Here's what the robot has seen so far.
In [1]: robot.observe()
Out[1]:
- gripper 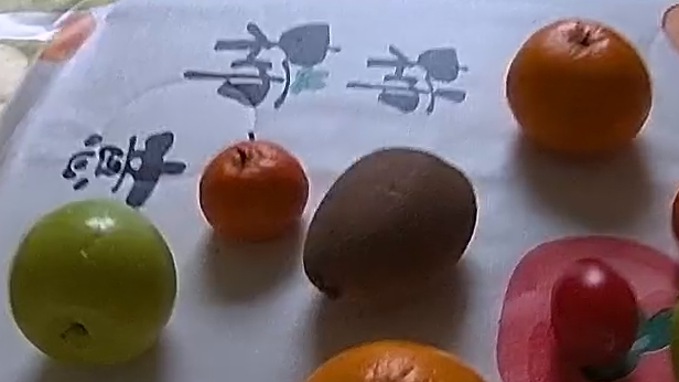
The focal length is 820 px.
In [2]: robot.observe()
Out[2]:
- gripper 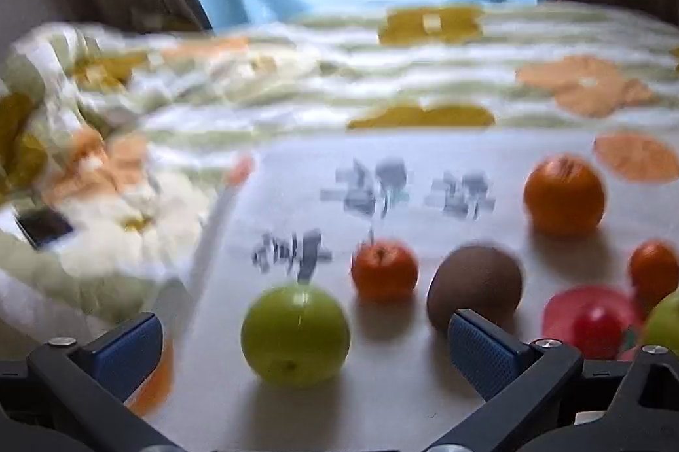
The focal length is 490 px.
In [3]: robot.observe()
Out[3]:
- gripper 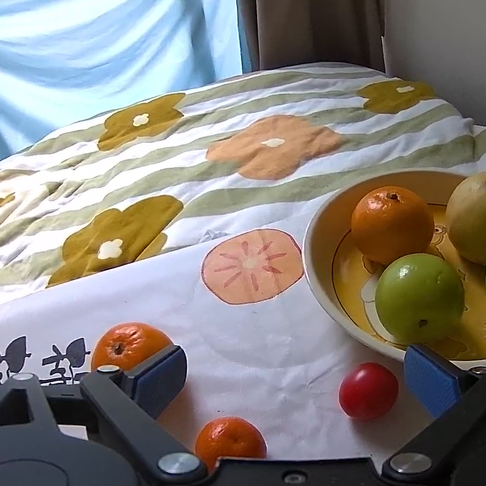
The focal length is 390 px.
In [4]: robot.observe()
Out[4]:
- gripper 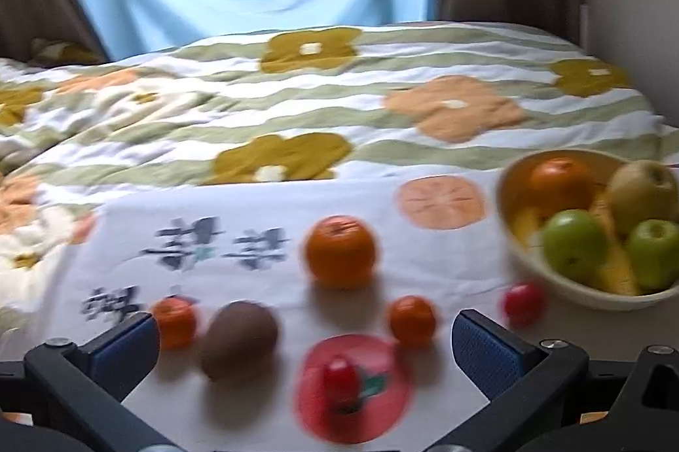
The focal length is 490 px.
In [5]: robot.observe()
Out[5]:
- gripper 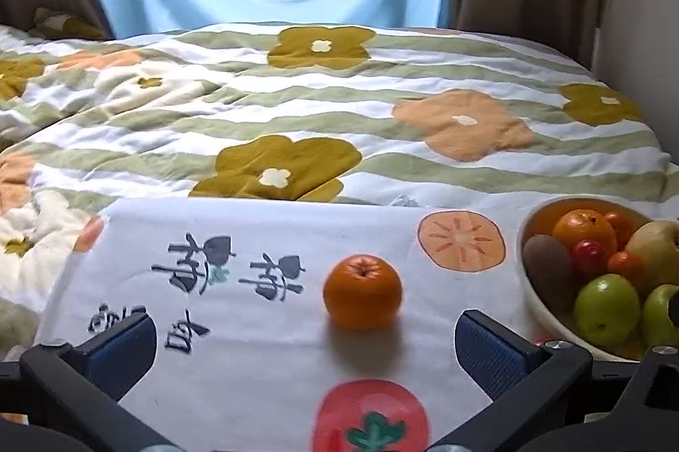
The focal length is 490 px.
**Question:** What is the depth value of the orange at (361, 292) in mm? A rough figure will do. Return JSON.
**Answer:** {"value_mm": 340}

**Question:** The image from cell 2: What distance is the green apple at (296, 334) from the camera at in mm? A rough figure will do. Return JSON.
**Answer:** {"value_mm": 225}

